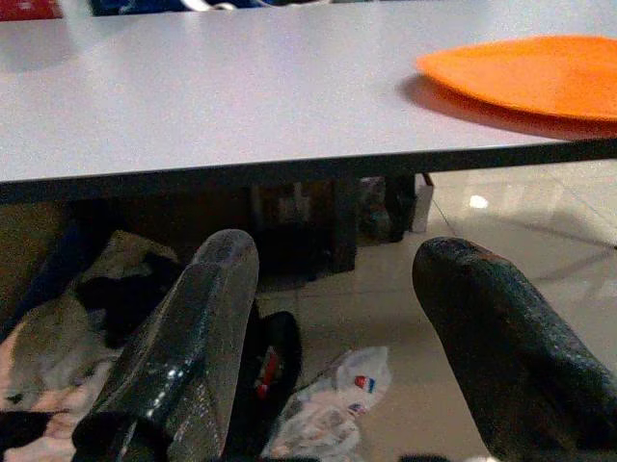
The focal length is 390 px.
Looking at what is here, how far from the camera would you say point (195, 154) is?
9.86 inches

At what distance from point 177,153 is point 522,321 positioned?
0.232m

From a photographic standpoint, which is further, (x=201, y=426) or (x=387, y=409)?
(x=387, y=409)

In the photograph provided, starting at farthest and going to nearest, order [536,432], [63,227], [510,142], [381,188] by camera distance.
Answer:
[381,188] → [63,227] → [510,142] → [536,432]

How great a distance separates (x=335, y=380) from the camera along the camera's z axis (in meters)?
0.855

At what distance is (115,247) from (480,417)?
35.54 inches

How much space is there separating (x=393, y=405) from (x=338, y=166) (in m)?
0.718

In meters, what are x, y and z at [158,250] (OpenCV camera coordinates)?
(-0.330, 0.053, 0.859)

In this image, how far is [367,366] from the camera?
88.9 centimetres

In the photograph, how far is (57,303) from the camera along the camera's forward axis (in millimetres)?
704

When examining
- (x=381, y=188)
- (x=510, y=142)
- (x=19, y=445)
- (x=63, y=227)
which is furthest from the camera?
(x=381, y=188)

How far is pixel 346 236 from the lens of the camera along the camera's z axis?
1.096 m

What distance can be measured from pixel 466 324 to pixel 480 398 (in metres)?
0.014

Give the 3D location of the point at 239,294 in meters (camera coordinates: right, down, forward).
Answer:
(-0.015, 0.014, 0.083)

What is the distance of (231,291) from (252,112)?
0.837ft

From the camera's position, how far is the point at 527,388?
60mm

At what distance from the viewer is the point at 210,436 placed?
66 millimetres

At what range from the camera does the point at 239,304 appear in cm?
8.3

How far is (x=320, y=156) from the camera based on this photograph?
244mm

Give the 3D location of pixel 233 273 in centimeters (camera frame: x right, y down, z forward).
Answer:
(-1.5, 0.9, 7.8)

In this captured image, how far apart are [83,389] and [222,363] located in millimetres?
683

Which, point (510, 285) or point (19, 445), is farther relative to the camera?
point (19, 445)

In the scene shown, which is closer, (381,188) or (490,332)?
(490,332)
